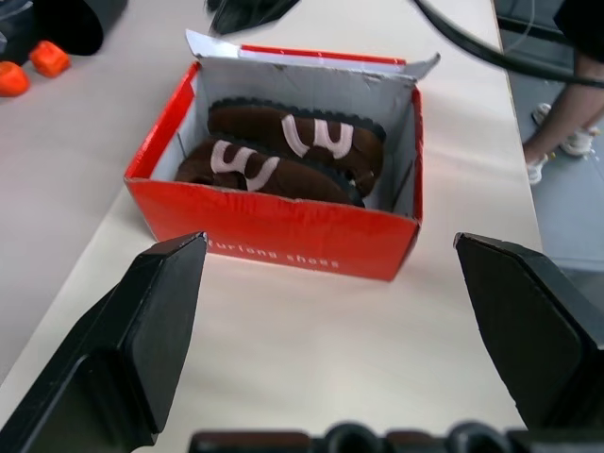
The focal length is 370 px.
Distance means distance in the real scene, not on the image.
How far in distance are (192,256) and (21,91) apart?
431 millimetres

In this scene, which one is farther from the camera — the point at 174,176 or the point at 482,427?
the point at 174,176

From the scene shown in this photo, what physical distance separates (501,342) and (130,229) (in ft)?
0.950

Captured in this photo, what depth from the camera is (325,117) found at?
29.4cm

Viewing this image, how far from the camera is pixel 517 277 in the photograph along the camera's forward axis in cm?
7.5

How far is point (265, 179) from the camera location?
0.843 feet

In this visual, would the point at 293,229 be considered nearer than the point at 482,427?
No

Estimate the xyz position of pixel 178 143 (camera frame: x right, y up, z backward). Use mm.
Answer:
(-94, 63, -284)

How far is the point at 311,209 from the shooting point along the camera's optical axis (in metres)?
0.222

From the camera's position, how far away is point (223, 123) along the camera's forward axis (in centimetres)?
29.3

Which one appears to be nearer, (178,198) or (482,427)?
(482,427)

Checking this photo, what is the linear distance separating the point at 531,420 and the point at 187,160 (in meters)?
0.261

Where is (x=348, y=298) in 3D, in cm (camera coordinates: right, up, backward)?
(3.4, -5.2, -27.1)

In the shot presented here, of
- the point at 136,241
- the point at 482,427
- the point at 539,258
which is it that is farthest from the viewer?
the point at 136,241

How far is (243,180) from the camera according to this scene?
0.264 meters

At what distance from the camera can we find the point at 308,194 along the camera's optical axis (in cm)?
24.7

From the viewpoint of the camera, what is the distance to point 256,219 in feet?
0.785

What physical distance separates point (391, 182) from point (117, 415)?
0.282 m

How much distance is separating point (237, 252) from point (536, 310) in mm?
229

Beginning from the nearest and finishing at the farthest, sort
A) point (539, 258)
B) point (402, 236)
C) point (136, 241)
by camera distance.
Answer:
point (539, 258), point (402, 236), point (136, 241)

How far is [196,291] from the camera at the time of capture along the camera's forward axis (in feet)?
0.316

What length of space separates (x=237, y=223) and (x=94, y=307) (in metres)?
0.181

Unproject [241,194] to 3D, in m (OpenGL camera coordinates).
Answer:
(-0.036, 0.019, -0.221)
